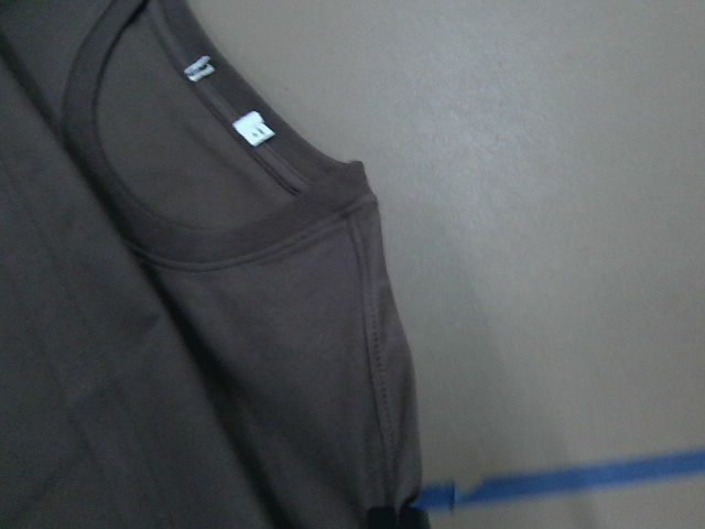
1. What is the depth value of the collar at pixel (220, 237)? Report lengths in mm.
about 247 mm
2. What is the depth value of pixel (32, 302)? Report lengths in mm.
about 245 mm
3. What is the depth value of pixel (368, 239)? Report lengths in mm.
about 242 mm
